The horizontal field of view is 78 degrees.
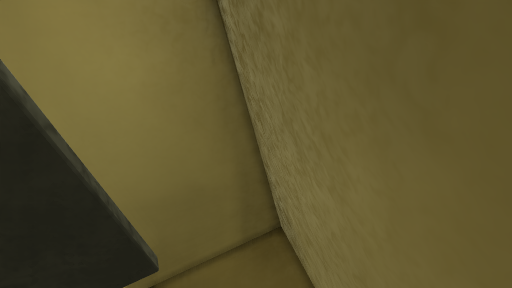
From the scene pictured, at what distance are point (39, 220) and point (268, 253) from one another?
1.068 metres

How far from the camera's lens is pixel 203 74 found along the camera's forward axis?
89.1 centimetres

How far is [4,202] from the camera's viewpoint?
0.343m

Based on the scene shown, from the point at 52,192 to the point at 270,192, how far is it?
96.3 cm

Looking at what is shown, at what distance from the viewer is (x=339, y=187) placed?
492 millimetres

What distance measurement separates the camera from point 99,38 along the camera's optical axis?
75.0 centimetres

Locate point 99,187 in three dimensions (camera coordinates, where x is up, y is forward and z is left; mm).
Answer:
(-54, 397, 196)

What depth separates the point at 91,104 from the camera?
0.828 metres

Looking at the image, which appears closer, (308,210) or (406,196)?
(406,196)

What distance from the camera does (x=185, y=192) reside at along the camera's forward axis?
110.8 centimetres

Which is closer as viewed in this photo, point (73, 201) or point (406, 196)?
point (406, 196)

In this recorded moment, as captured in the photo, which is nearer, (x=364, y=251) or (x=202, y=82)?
(x=364, y=251)

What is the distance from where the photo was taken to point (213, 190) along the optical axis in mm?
1150

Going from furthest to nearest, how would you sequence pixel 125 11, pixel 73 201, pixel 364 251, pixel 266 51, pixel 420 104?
pixel 125 11
pixel 266 51
pixel 364 251
pixel 73 201
pixel 420 104

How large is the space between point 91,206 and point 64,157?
3.00 inches

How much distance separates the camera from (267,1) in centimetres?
46.7

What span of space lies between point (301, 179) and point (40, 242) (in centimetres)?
48.5

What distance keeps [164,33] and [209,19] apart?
119mm

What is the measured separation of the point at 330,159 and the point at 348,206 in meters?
0.079

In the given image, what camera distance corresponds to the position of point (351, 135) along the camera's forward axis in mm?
380

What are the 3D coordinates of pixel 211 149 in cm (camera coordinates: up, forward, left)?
(-1.8, 104.5, 14.6)

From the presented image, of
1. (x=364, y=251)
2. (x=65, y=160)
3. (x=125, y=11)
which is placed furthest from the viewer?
(x=125, y=11)

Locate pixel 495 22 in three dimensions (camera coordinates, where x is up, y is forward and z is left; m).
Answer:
(0.063, 0.166, -0.125)
